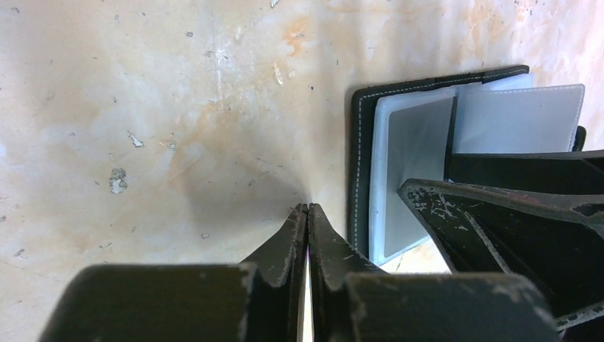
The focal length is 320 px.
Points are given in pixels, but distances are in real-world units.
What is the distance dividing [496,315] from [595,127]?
414 mm

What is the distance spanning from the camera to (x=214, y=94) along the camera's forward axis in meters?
0.117

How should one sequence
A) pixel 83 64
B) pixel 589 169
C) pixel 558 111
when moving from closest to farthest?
pixel 83 64 → pixel 589 169 → pixel 558 111

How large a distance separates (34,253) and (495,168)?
0.206m

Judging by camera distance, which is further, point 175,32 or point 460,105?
point 460,105

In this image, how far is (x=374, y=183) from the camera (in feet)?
0.533

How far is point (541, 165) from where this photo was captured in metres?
0.155

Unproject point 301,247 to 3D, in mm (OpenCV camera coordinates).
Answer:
(0, 23, 97)

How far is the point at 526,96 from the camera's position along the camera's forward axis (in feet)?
0.571

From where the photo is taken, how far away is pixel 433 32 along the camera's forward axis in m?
0.164

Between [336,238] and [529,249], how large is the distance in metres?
0.082

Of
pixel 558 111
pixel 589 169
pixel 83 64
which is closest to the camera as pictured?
pixel 83 64

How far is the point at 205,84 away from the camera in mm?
114

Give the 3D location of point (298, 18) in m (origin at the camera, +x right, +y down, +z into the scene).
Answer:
(-0.001, -0.060, 0.124)

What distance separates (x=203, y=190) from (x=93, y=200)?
0.036 meters

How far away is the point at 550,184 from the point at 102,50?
198mm

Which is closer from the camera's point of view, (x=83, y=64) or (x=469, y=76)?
(x=83, y=64)

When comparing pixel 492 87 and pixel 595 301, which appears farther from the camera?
pixel 492 87

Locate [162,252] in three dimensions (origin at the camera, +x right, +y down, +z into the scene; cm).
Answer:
(-5.5, 3.2, 12.4)

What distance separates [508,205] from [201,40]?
0.129 m

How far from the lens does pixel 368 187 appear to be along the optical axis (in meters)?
0.165

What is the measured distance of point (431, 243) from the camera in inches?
8.80

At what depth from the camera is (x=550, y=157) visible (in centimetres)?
15.2
